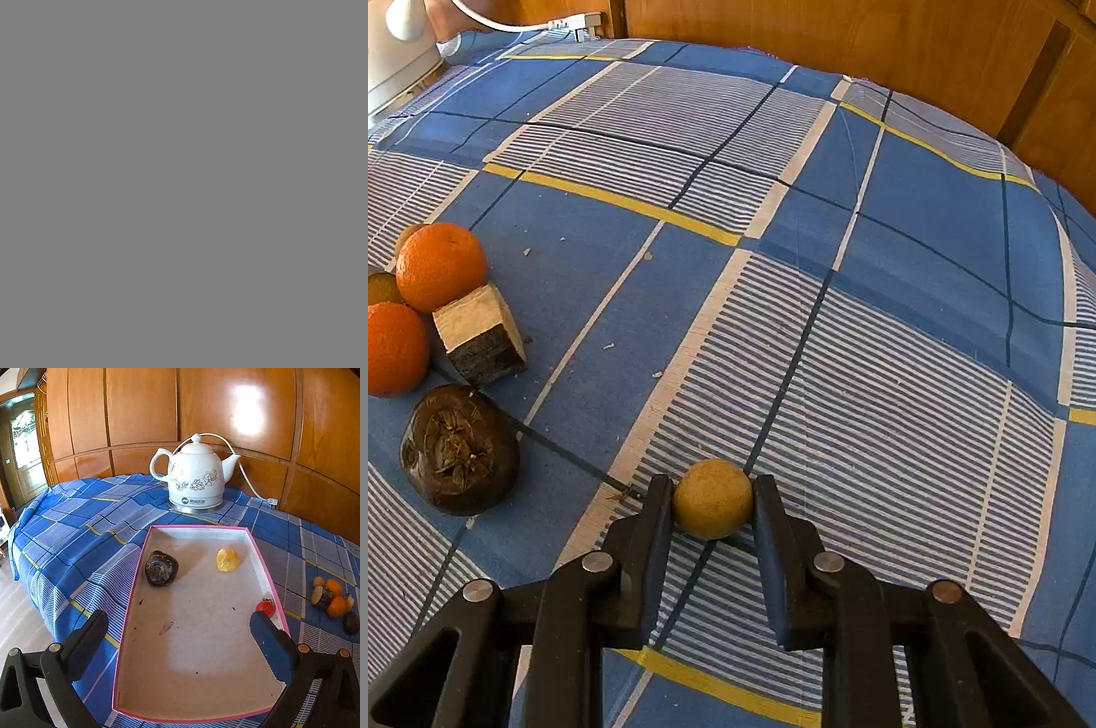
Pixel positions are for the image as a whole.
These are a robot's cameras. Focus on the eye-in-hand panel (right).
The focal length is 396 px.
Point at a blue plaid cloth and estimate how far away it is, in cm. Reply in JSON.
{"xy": [913, 293], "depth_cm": 15.6}
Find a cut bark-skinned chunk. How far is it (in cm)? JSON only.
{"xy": [482, 334], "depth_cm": 11.4}
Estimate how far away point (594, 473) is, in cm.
12.5
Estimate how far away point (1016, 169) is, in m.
0.190
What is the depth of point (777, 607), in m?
0.071
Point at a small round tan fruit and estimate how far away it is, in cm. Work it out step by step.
Position in the image: (712, 498)
Endpoints: (712, 458), (712, 541)
Size in the image = 541 - 458 = 83 px
Real size ≈ 2.4 cm
Distance from the camera = focal length · real size / size in the image = 396 · 2.4 / 83 = 11.5 cm
